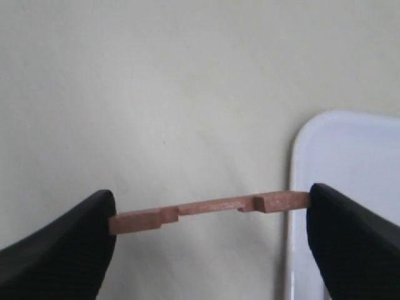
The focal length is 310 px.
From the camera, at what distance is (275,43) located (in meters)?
0.213

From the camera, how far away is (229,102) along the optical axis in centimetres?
19.8

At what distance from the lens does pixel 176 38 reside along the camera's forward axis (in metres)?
0.204

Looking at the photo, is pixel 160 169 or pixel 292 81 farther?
pixel 292 81

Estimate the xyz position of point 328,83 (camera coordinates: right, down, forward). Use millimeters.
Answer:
(88, -37, 212)

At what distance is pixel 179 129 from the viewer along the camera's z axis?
0.621ft

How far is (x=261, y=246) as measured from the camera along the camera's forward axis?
18.3 centimetres

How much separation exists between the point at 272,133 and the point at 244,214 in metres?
0.054

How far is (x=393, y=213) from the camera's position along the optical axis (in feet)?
0.648

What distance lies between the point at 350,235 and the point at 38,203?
15.4cm

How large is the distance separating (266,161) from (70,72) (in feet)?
0.431

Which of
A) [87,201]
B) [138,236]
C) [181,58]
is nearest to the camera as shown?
[87,201]

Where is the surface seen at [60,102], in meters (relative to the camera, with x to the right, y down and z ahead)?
(-0.081, -0.020, 0.182)

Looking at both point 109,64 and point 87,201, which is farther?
point 109,64

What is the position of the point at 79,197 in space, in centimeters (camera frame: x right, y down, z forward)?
(-6.7, 3.4, 17.4)

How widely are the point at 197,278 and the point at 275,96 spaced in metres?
0.122

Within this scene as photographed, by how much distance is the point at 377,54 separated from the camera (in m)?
0.223

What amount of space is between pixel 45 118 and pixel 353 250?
0.167 meters

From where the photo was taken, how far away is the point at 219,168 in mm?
189

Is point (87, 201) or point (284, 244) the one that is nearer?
point (87, 201)

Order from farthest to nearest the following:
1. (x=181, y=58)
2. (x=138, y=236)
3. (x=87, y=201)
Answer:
(x=181, y=58), (x=138, y=236), (x=87, y=201)

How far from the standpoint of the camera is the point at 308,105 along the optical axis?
0.206 meters
